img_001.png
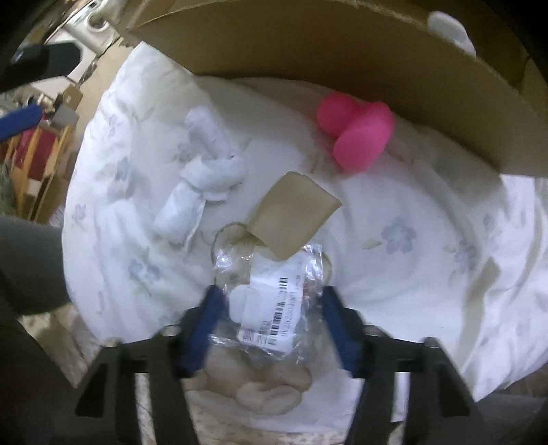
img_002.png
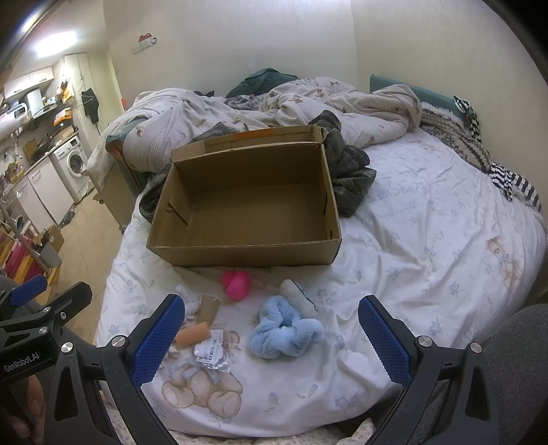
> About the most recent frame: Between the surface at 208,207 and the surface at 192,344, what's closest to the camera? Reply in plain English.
It looks like the surface at 192,344 is nearer.
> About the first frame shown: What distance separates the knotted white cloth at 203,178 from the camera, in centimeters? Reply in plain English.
11 cm from the camera.
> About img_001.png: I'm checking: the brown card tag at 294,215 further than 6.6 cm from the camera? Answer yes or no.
yes
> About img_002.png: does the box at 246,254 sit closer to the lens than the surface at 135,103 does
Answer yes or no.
yes
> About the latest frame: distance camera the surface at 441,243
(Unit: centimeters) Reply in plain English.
Estimated at 30 cm.
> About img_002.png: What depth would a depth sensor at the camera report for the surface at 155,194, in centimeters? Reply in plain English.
Roughly 44 cm.
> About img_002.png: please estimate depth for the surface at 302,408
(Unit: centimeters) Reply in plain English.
Around 19 cm.
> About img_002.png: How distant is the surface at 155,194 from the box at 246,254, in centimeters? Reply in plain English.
About 32 cm, straight-line.
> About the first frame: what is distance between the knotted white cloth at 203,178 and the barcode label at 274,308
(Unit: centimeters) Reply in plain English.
Around 8 cm, point to point.
